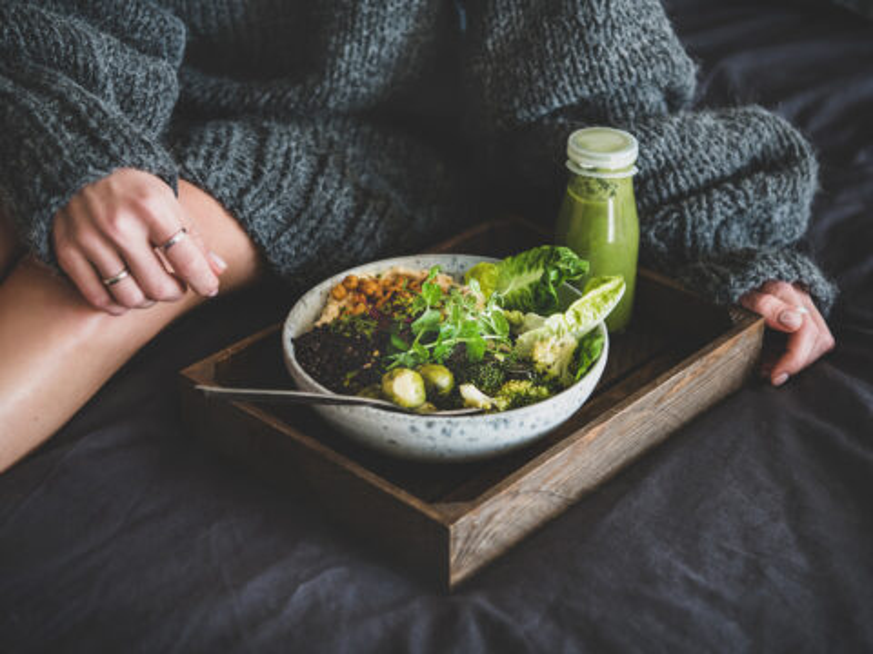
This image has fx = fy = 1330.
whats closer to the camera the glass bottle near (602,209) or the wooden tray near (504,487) the wooden tray
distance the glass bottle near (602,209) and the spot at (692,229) 9.3 cm
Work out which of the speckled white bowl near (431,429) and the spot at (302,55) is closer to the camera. the speckled white bowl near (431,429)
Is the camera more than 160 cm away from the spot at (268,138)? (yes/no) no
